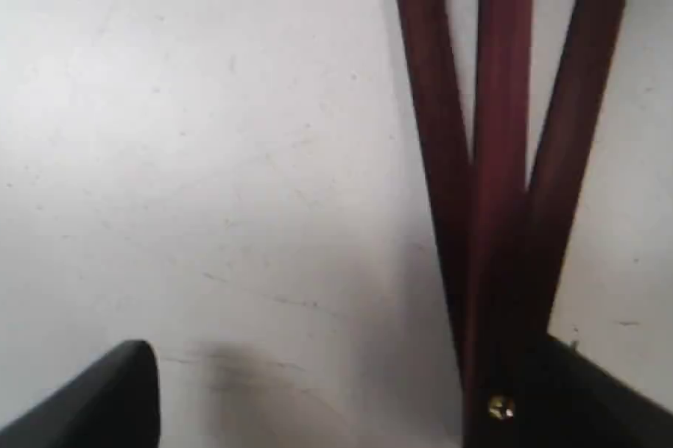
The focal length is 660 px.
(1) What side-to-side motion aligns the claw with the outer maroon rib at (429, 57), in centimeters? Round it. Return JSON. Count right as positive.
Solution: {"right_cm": 2}
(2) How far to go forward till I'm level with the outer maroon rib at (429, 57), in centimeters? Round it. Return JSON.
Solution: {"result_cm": 5}
